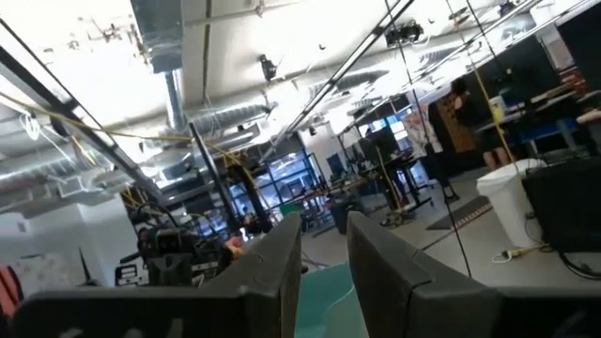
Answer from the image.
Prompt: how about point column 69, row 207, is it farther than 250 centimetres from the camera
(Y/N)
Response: Y

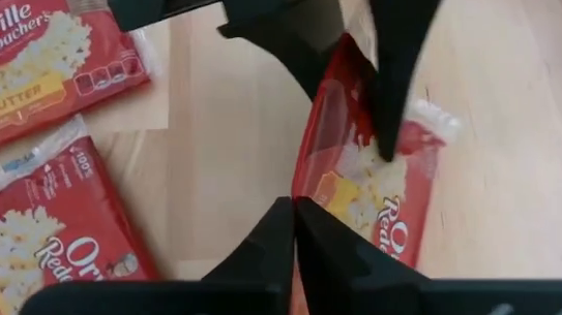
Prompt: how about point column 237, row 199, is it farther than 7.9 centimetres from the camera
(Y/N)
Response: Y

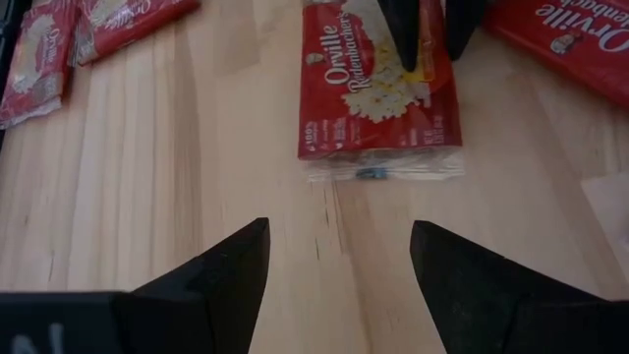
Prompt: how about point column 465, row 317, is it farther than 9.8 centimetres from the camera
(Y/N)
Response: N

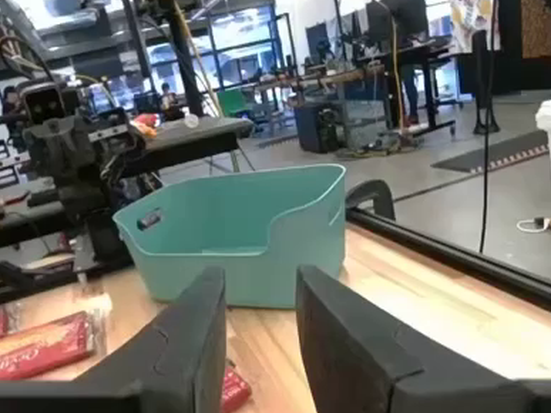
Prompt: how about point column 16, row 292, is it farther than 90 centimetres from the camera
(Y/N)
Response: N

